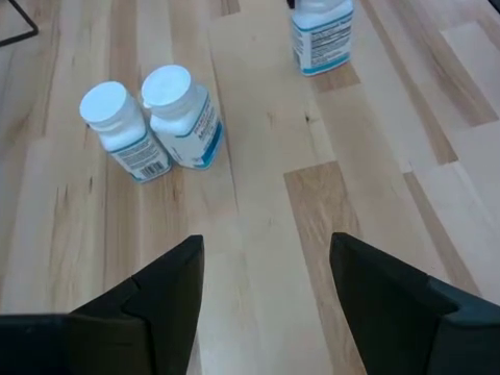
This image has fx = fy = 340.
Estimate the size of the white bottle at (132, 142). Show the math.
Physical span ≈ 9.0 cm
Opposite edges: (93, 87), (157, 176)
Apparent span = √((157 − 93)² + (176 − 87)²) = 110 px
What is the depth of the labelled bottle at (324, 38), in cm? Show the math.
Physical span ≈ 5.0 cm
Opposite edges: (293, 38), (350, 38)
Apparent span = 350 − 293 = 57 px
Distance from the camera = focal length × physical span ÷ apparent span = 340 × 5.0 ÷ 57 = 29.8 cm
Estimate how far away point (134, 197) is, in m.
0.307
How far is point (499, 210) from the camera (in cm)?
23.5
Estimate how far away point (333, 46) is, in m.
0.297
